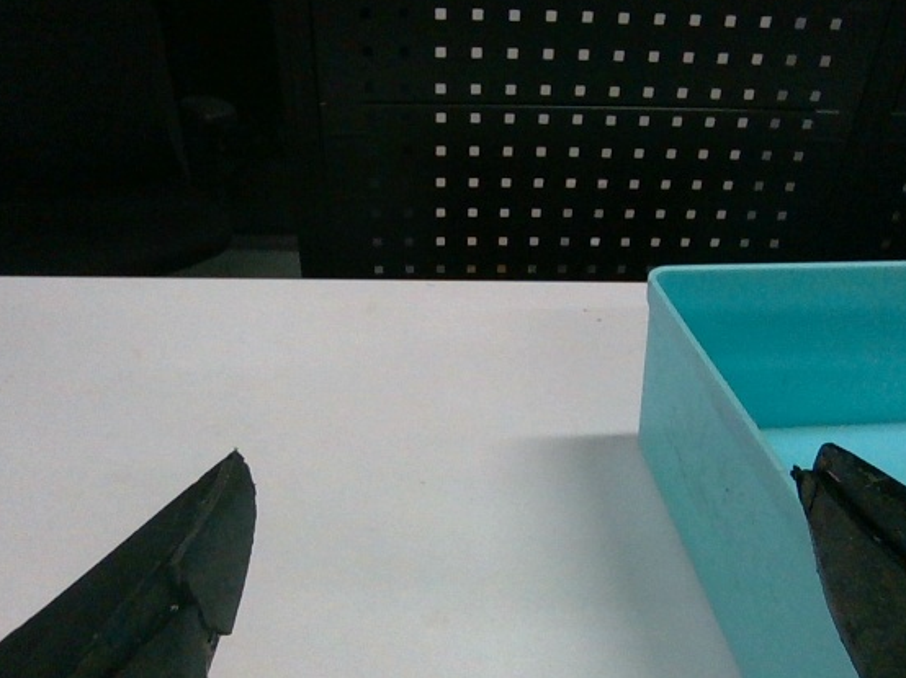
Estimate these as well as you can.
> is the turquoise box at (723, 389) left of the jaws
Nope.
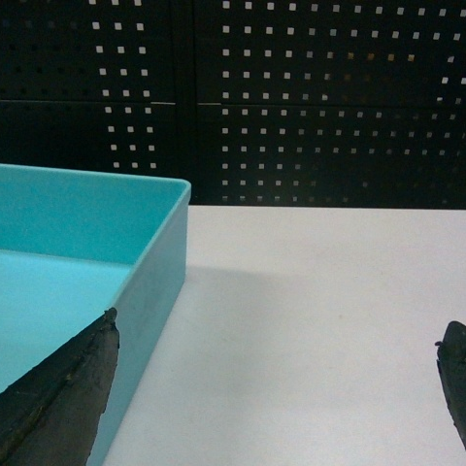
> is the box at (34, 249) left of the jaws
Yep.
